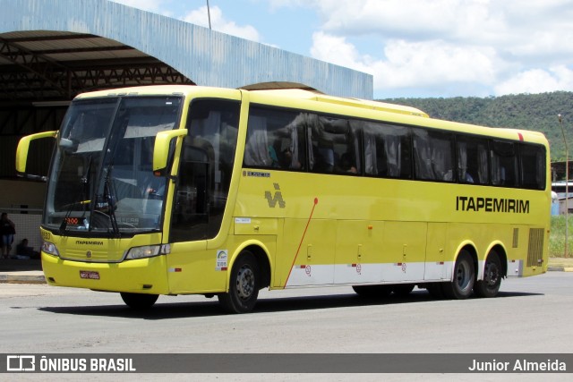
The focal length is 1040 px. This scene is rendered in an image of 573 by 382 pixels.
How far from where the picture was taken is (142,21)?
30.6 metres

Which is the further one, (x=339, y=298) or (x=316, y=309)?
(x=339, y=298)

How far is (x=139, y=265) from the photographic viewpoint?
14.6 metres

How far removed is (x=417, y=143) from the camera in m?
20.2

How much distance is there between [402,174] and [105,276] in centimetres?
700

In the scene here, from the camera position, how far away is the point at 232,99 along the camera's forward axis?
15.9m

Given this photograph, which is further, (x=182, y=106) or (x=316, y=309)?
(x=316, y=309)

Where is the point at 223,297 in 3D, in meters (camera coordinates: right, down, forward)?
(-0.96, 1.62, 15.87)

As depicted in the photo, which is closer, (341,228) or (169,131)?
(169,131)

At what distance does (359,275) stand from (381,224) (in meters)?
1.18

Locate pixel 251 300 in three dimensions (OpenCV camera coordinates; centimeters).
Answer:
(-55, 171, 1634)

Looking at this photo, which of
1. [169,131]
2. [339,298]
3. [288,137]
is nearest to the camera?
[169,131]

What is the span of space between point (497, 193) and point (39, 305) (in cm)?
1004

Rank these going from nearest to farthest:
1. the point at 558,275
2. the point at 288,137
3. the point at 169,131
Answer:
the point at 169,131 < the point at 288,137 < the point at 558,275

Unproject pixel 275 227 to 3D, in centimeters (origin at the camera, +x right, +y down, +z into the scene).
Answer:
(-18, 59, 1677)

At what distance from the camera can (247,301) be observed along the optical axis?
16281 mm

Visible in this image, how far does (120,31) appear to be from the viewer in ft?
98.2

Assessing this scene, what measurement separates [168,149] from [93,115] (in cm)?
192

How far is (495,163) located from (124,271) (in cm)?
1045

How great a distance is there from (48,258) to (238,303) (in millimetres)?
2945

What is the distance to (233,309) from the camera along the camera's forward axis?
1597 centimetres

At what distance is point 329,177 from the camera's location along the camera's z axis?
1789cm

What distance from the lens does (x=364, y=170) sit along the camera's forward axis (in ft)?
61.6
